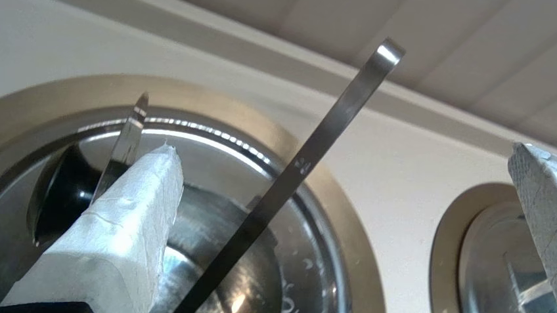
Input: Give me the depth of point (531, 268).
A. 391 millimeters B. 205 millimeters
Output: A
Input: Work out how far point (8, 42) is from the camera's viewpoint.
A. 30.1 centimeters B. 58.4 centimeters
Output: A
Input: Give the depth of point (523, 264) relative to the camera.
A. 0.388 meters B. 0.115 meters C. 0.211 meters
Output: A
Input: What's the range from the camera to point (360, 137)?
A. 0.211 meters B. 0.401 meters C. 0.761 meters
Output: B
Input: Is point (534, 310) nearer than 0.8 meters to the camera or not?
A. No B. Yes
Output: B
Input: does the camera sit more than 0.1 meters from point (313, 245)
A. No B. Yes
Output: B
